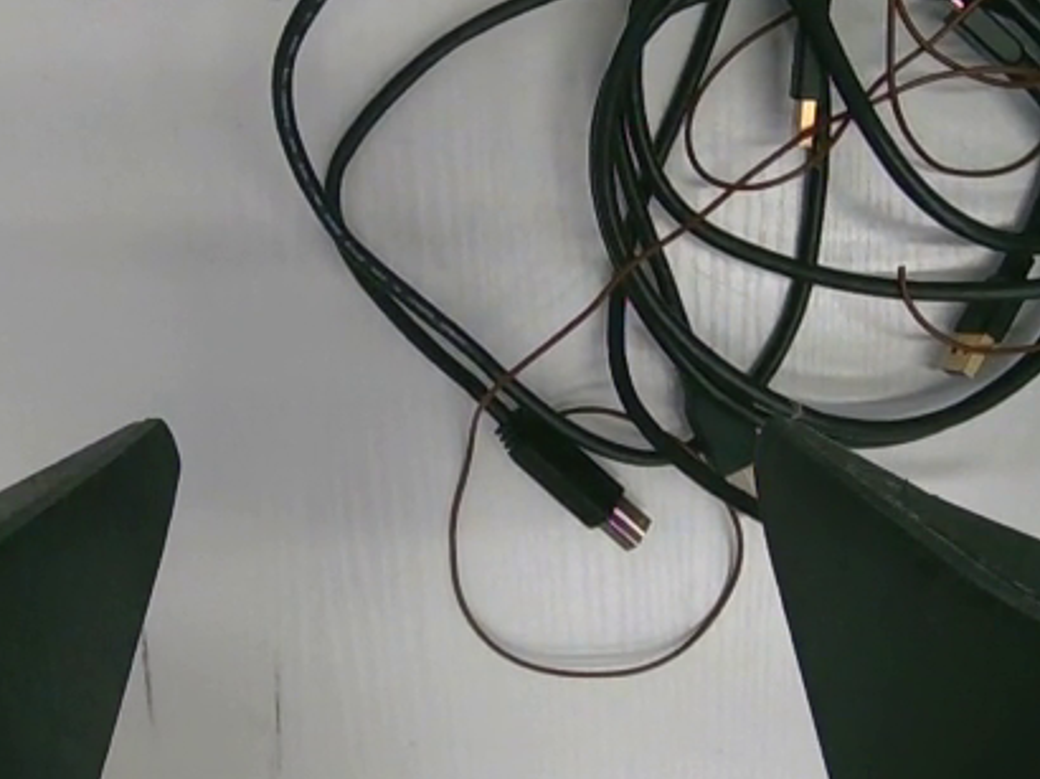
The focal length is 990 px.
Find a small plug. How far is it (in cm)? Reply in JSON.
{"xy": [536, 450], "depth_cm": 29.1}
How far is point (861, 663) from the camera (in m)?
0.109
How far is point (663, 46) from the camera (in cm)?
28.2
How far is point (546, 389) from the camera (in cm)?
29.7
